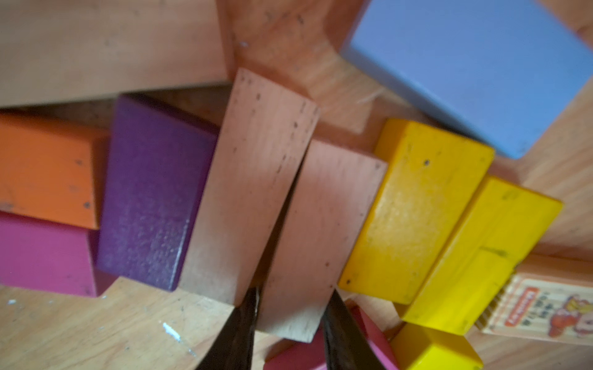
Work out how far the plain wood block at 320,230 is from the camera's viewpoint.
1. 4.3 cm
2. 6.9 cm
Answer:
2.
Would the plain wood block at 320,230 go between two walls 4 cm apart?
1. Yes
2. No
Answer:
1.
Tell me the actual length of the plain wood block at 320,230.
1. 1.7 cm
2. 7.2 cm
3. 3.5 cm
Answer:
2.
